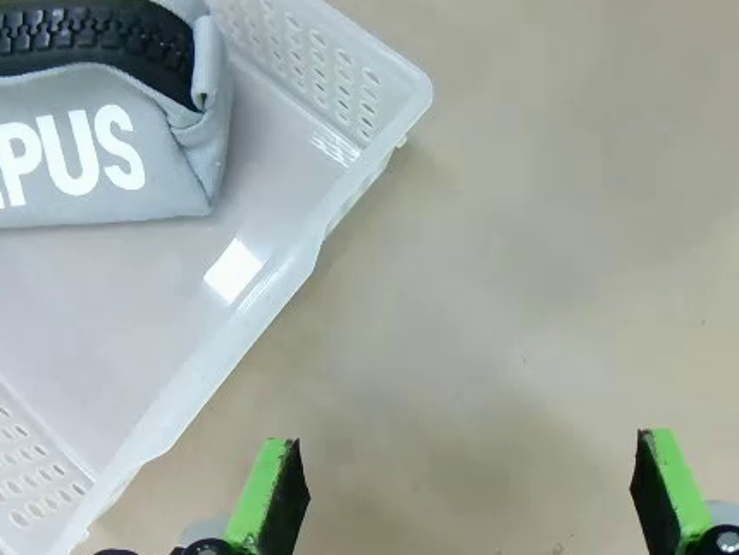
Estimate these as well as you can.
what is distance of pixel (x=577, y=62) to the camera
Roughly 27.6 centimetres.
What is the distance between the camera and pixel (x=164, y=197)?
23.7 centimetres from the camera.
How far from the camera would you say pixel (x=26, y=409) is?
24.6 centimetres.
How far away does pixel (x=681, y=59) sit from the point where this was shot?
Somewhere near 27.8 centimetres.
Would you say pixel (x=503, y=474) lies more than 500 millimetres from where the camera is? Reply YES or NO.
NO.
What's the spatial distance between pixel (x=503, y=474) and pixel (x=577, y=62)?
Straight line: 19.4 centimetres.
